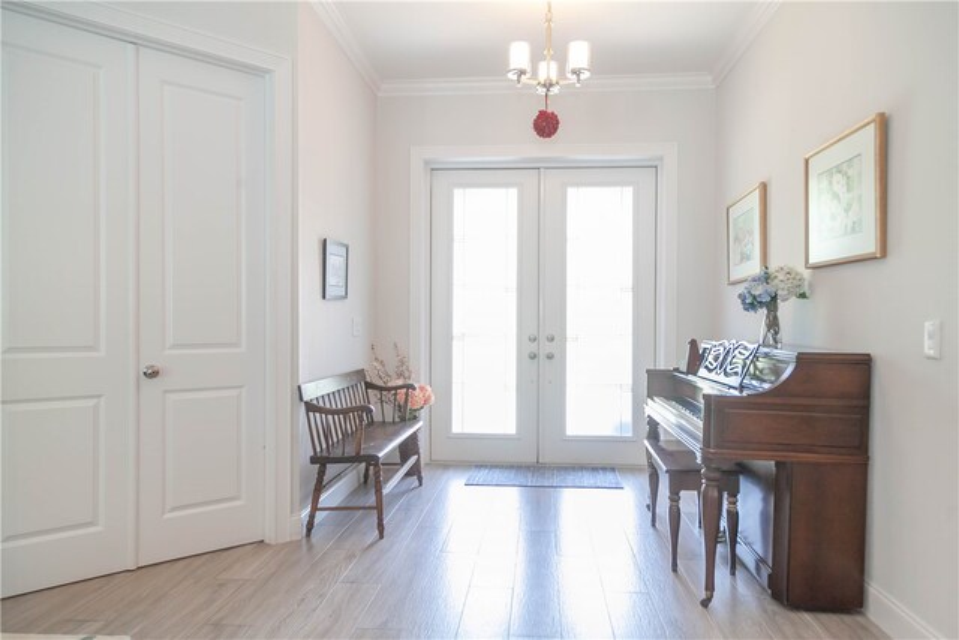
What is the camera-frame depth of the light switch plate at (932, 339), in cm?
176.2
